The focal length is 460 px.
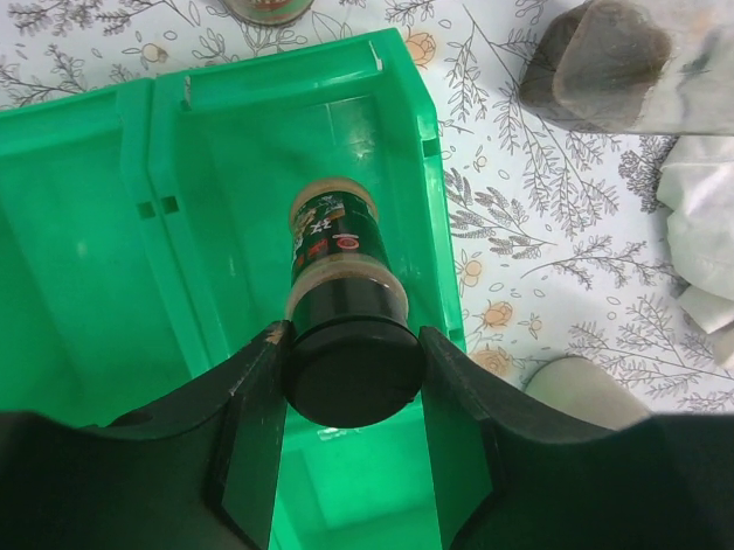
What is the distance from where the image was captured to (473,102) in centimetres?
26.7

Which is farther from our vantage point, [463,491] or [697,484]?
[463,491]

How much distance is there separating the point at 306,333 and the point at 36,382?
20.7 cm

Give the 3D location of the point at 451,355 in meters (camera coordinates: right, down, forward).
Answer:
(0.021, 0.020, 0.113)

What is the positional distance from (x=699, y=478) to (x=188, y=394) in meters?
0.081

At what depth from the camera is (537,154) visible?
0.921 feet

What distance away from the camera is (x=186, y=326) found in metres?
0.204

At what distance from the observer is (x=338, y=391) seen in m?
0.123

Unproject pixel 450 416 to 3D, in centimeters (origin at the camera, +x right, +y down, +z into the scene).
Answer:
(1.7, 2.9, 9.4)

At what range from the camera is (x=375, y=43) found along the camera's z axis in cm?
21.7

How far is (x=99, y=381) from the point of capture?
0.943 ft

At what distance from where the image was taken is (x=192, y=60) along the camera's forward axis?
0.244 meters

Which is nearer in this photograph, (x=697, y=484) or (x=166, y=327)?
(x=697, y=484)

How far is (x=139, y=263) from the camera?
269 millimetres

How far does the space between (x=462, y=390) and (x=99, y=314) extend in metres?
0.260

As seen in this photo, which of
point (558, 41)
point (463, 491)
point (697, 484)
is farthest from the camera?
point (558, 41)

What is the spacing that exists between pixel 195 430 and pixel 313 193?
0.472 feet

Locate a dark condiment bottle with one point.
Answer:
[340, 259]
